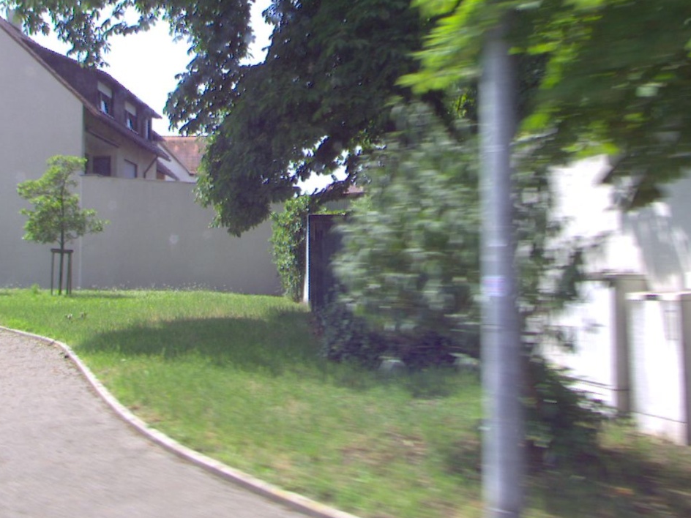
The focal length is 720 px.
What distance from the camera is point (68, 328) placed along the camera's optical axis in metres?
11.3

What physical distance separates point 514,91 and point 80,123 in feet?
85.8

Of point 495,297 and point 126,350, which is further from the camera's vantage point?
point 126,350

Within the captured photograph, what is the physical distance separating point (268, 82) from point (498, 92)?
763cm

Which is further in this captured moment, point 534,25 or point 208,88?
point 208,88

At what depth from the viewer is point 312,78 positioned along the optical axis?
36.8ft

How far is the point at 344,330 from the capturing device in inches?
316

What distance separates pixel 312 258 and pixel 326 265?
4.61 m

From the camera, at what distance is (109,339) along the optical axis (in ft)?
33.3

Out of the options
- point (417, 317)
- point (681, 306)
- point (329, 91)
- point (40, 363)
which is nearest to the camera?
point (417, 317)

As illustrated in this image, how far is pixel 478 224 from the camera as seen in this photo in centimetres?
374

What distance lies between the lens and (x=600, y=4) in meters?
2.74

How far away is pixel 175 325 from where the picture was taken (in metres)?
11.9

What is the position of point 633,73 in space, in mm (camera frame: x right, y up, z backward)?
(1159, 726, -3018)

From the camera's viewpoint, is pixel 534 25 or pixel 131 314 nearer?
pixel 534 25

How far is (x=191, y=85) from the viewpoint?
13.9 metres

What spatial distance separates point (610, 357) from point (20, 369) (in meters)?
6.50

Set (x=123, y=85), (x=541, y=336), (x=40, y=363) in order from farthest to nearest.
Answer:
(x=123, y=85)
(x=40, y=363)
(x=541, y=336)

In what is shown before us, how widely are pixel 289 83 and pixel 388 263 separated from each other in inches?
259

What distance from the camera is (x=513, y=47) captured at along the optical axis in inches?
131

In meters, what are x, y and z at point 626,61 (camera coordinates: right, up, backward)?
(1.13, 0.77, -3.01)

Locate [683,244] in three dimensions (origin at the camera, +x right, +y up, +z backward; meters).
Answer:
(2.49, 0.11, -5.60)

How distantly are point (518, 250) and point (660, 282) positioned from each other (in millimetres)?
3035
